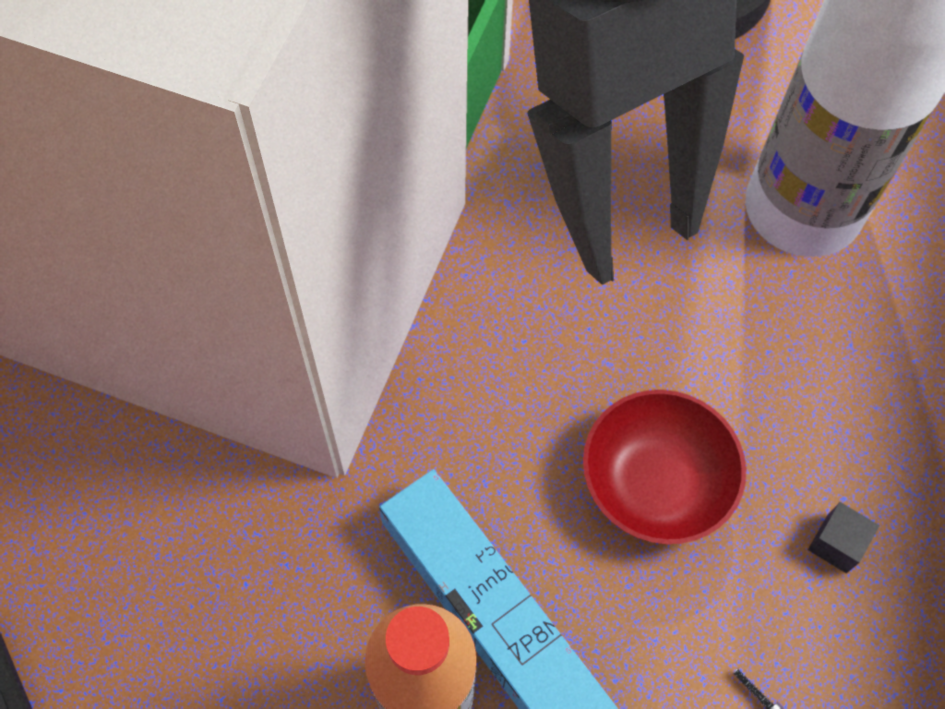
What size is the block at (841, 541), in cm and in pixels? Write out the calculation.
True span ≈ 3.7 cm
Edge pixels: (829, 562), (858, 513)
Span in pixels = √((858 − 829)² + (562 − 513)²) = 57 px
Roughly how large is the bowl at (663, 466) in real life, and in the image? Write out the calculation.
True span ≈ 10.4 cm
Edge pixels: (583, 466), (746, 466)
Span in pixels = 746 − 583 = 163 px
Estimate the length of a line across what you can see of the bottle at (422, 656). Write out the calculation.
True span ≈ 5.6 cm
Edge pixels: (365, 656), (475, 656)
Span in pixels = 475 − 365 = 110 px
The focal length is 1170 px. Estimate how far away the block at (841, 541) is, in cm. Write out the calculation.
Depth = focal length × true span ÷ span in pixels = 1170 × 3.7 ÷ 57 = 75.9 cm
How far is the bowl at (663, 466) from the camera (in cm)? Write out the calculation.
Depth = focal length × true span ÷ span in pixels = 1170 × 10.4 ÷ 163 = 74.7 cm
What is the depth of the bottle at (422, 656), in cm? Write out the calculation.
Depth = focal length × true span ÷ span in pixels = 1170 × 5.6 ÷ 110 = 59.6 cm
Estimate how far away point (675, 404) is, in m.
0.773
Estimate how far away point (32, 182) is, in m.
0.531
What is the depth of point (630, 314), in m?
0.828
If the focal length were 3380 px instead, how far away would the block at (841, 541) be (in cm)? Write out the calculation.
Depth = focal length × true span ÷ span in pixels = 3380 × 3.7 ÷ 57 = 219.4 cm
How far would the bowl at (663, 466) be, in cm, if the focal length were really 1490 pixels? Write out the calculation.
Depth = focal length × true span ÷ span in pixels = 1490 × 10.4 ÷ 163 = 95.1 cm
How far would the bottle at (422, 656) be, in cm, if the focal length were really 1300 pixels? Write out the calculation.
Depth = focal length × true span ÷ span in pixels = 1300 × 5.6 ÷ 110 = 66.2 cm
